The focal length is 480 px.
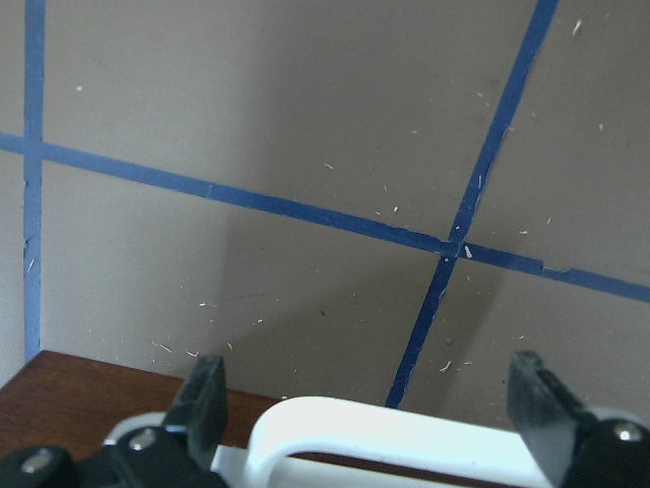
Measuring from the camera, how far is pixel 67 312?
296 millimetres

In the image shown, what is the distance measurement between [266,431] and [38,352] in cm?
21.9

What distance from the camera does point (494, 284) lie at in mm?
280

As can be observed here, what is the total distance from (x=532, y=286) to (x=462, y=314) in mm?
44

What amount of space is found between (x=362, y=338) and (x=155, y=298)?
12.9 cm

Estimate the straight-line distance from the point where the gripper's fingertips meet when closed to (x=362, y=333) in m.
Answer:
0.138

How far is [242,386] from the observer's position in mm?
314

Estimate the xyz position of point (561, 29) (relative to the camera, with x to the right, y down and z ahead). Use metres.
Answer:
(0.110, -0.102, 0.227)

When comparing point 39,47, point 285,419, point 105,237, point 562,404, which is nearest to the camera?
point 562,404

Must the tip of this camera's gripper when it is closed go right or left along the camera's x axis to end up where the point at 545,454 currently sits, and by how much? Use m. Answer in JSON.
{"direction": "right", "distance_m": 0.041}

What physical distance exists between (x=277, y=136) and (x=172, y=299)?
0.396ft

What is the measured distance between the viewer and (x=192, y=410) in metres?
0.114

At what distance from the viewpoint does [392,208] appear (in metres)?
0.264

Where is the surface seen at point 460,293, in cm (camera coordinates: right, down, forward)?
(7.6, 3.0, 28.3)

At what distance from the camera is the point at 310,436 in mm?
163

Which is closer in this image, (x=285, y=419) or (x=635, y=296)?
(x=285, y=419)

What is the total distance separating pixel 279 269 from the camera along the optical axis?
281mm

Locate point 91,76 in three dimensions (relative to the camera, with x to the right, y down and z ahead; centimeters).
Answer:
(-12.3, -8.5, 24.2)

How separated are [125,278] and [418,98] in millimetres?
199

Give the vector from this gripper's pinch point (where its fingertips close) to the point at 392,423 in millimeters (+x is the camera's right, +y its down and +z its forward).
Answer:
(10, 26, 10)

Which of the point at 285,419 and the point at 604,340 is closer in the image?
the point at 285,419

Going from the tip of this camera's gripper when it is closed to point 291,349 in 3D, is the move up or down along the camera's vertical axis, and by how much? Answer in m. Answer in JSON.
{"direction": "down", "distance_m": 0.029}

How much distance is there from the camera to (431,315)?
0.289 m

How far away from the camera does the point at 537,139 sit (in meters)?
0.248

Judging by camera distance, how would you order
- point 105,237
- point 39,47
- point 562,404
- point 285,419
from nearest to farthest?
point 562,404
point 285,419
point 39,47
point 105,237

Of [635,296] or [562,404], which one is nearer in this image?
[562,404]

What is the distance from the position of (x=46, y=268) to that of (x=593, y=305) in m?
0.329
